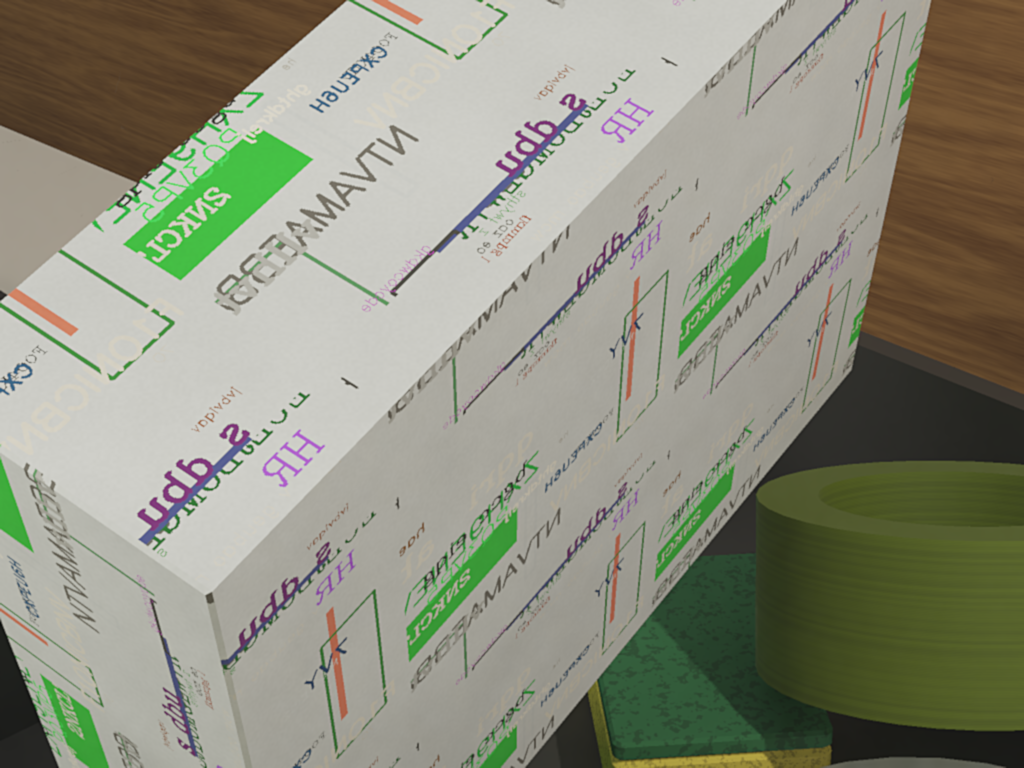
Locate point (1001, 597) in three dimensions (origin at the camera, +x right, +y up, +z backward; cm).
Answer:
(12.0, -5.3, -51.2)

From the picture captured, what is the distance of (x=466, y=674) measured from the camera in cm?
40.8

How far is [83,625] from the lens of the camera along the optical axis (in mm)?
344

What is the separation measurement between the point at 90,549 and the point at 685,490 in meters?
0.187

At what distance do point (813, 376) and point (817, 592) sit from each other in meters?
0.059

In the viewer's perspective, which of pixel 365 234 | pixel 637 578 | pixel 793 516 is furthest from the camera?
pixel 793 516

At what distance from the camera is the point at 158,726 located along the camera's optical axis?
0.356 m

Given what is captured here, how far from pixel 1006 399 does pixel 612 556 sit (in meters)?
0.230

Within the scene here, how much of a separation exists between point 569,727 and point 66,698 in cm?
25.4

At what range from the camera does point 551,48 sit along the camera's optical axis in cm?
36.1

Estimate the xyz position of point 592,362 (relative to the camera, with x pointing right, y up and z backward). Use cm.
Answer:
(1.5, 0.4, -37.8)

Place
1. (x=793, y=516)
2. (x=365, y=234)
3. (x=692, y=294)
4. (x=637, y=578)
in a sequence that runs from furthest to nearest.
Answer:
(x=793, y=516) > (x=637, y=578) > (x=692, y=294) > (x=365, y=234)

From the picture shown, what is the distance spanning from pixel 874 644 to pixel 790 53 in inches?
7.59

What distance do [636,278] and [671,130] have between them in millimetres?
33

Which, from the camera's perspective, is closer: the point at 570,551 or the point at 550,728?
the point at 570,551

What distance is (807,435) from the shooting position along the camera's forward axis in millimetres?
703

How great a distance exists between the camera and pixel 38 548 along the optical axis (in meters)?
0.331

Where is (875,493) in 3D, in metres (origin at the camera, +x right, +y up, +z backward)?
(0.105, -0.031, -0.598)

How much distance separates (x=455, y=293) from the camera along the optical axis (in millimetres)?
328

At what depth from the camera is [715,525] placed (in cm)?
50.8

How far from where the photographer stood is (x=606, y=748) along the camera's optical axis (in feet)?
1.897

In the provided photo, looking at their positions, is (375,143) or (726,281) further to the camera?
(726,281)
